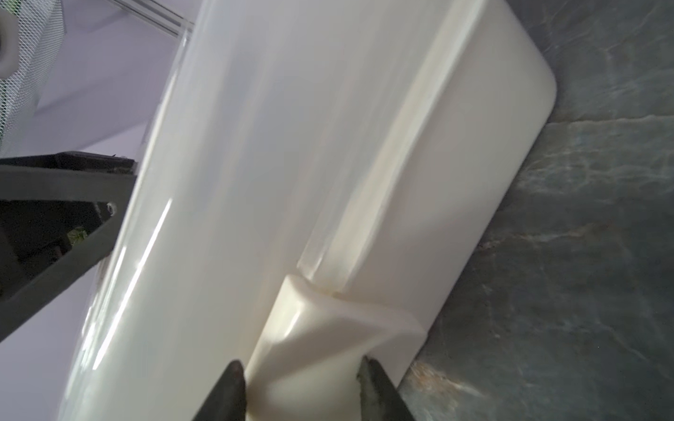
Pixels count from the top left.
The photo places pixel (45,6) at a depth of 45.1 centimeters.
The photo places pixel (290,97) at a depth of 7.5 centimeters.
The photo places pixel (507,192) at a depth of 13.8 centimeters.
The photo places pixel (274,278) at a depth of 9.3 centimeters.
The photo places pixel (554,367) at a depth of 11.4 centimeters.
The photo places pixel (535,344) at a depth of 11.9 centimeters.
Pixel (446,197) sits 10.9 centimeters from the camera.
